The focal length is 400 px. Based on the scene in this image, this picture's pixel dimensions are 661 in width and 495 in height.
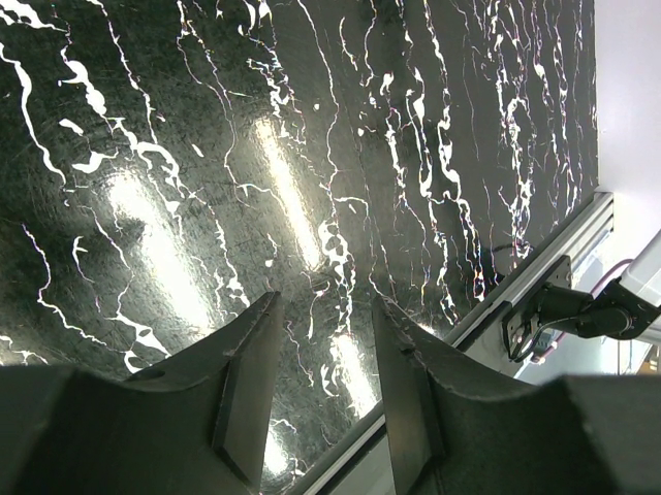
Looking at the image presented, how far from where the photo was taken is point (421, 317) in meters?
0.43

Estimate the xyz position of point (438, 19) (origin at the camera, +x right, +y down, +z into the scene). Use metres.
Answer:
(0.101, -0.222, 0.380)

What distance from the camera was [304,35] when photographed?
29.3 centimetres

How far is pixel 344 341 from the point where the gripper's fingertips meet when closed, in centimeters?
22.6

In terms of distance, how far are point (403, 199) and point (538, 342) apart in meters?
0.39

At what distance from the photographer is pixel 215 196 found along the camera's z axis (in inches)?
10.62

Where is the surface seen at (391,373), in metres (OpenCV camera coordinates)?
(0.014, 0.030, 0.097)

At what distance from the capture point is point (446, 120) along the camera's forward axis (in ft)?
1.34

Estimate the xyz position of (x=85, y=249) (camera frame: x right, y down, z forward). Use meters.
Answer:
(-0.140, -0.001, 0.226)

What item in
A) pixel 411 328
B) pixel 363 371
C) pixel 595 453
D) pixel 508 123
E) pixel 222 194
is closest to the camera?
pixel 595 453

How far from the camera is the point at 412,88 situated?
37.2 centimetres

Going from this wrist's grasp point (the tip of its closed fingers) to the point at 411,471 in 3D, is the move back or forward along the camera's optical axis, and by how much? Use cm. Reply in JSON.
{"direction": "back", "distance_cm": 7.5}

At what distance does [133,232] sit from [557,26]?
57.9 centimetres

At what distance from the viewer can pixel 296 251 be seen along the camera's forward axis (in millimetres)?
318

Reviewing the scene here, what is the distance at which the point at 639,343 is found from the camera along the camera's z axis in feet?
3.34

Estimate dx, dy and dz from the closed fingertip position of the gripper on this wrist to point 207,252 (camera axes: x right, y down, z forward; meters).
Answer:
(-0.083, -0.019, 0.123)

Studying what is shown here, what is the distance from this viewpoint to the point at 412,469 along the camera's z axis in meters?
0.07

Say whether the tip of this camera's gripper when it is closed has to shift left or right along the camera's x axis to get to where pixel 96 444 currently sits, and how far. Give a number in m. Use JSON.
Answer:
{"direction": "left", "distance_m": 0.021}

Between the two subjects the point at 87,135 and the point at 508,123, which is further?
the point at 508,123

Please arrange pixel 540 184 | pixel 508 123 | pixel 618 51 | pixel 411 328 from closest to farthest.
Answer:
pixel 411 328, pixel 508 123, pixel 540 184, pixel 618 51

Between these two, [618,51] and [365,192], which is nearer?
[365,192]

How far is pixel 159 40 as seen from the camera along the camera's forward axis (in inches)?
9.22

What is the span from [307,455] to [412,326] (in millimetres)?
303

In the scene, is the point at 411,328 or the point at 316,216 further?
the point at 316,216

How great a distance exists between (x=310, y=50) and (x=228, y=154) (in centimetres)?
10.4

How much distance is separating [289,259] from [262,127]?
0.10 m

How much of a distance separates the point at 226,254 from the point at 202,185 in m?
0.05
